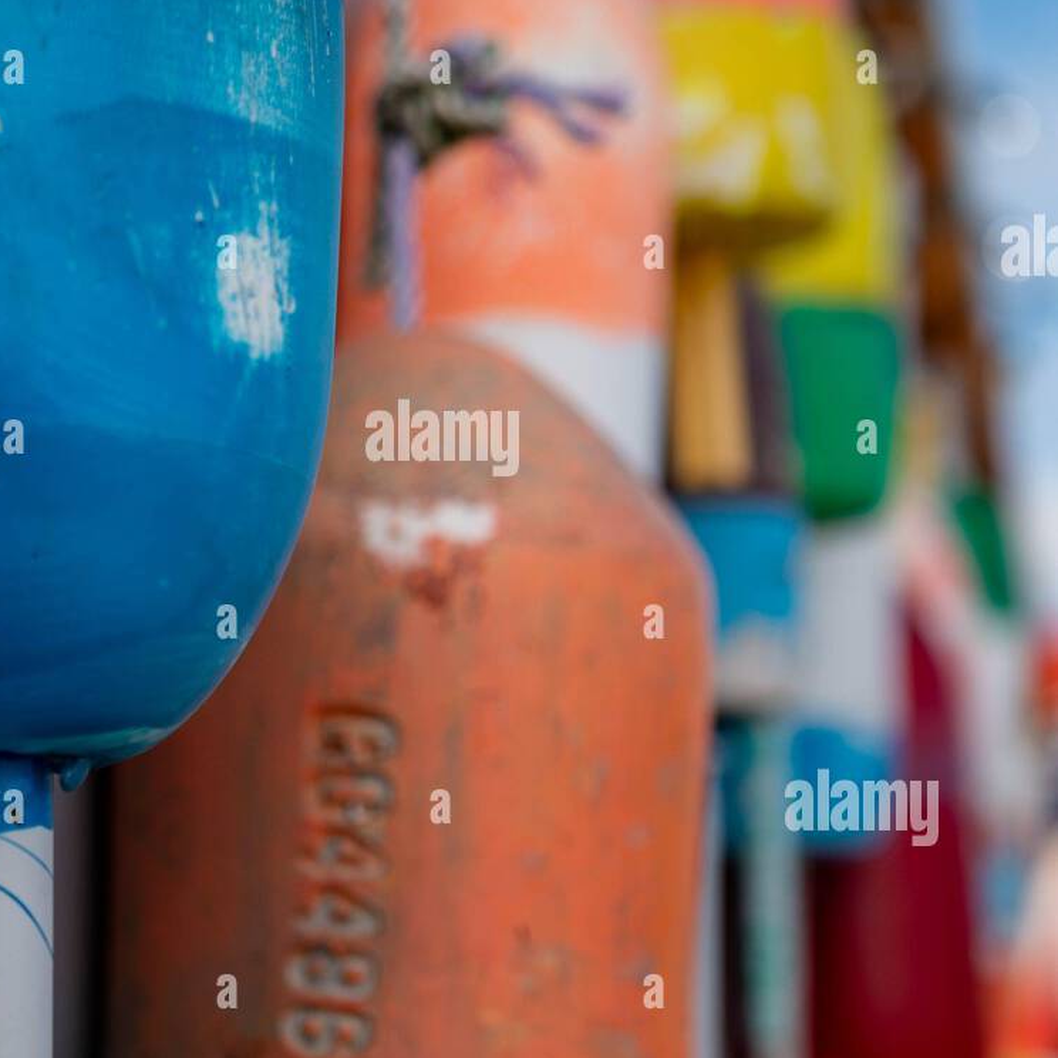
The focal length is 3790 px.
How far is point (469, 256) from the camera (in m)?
1.088
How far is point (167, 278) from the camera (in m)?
0.708
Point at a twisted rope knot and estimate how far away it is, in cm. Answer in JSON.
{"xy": [455, 124], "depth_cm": 97.3}
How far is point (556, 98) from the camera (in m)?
1.097
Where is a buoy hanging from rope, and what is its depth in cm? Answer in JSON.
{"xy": [420, 919], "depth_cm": 85.4}
